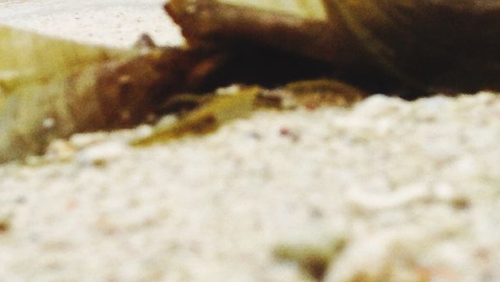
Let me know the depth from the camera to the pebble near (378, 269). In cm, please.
17.3
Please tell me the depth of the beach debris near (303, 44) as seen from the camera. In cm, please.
18.5
